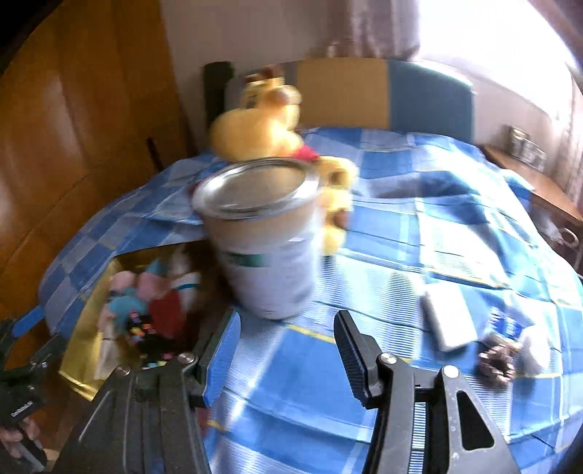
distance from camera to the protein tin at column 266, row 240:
189 mm
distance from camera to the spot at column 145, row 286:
291 mm
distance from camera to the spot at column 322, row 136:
653 mm
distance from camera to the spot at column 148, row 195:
684 mm
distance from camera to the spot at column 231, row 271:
230 mm
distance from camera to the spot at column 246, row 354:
247 mm
